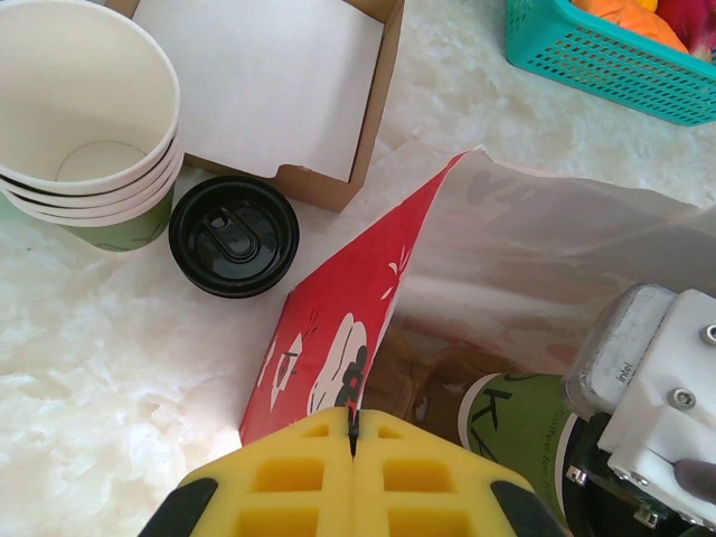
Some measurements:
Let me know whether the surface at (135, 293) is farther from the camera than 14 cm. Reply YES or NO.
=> YES.
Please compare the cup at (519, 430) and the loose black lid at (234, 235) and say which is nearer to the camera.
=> The cup.
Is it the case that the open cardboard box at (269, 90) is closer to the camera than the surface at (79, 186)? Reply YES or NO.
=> NO.
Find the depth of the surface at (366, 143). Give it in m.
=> 0.360 m.
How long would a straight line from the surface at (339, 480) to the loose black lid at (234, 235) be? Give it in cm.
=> 28.1 cm.
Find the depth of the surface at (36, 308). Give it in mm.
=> 294 mm.
